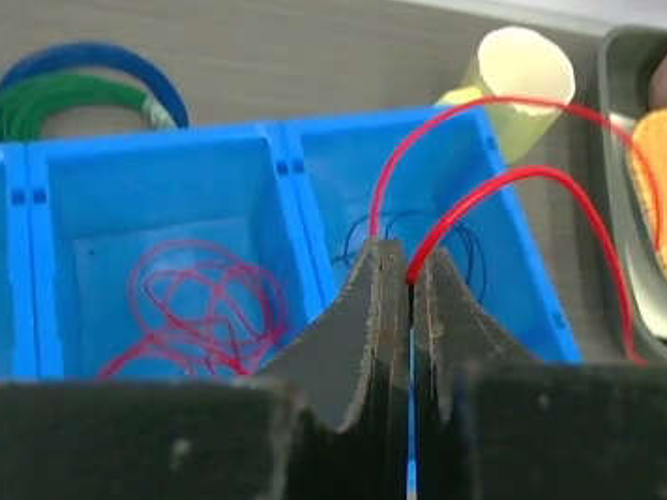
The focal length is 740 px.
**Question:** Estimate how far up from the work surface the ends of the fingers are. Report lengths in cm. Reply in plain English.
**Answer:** The drop is 38.2 centimeters.

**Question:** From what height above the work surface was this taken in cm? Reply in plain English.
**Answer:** The camera is at 51.3 centimeters.

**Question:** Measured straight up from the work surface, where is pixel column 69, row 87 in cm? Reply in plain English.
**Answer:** Its height is 2.1 centimeters.

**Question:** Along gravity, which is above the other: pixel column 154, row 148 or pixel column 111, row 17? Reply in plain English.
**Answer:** It's pixel column 154, row 148.

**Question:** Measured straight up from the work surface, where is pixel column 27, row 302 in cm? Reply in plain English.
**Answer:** It's 10.9 centimeters up.

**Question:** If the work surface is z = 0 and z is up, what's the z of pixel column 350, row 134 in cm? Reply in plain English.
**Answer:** It's 10.3 centimeters up.

